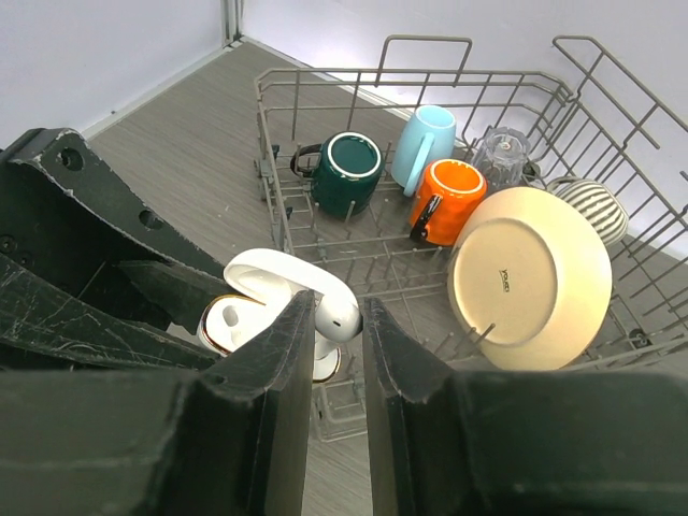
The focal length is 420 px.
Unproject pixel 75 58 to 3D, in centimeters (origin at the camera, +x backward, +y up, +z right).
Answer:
(-62.3, 29.8, -40.4)

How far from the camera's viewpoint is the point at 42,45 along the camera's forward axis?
573 mm

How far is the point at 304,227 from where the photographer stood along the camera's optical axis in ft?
1.892

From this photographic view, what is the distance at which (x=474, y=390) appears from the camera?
3.3 centimetres

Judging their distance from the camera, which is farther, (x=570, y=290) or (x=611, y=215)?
(x=611, y=215)

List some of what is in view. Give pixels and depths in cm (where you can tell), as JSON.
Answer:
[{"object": "earbud", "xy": [342, 318], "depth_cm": 14.6}, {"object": "green mug", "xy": [352, 163], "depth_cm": 52.5}, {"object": "flipped-open charging case", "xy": [239, 318], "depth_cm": 15.2}, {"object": "wire rack", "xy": [324, 79]}]

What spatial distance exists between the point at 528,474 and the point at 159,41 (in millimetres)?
884

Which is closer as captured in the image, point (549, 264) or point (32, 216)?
point (32, 216)

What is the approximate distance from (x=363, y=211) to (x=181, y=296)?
1.501ft

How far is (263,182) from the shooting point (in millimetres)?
581

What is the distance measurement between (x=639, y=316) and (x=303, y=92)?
66.7cm

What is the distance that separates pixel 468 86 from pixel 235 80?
0.414 m

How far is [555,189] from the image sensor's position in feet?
2.233

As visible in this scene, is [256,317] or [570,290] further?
[570,290]

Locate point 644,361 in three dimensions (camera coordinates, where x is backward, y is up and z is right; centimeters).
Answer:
(-57.5, -14.4, 41.3)

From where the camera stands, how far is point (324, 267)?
546 mm

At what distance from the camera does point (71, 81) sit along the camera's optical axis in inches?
24.96

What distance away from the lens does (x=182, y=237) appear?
0.539ft
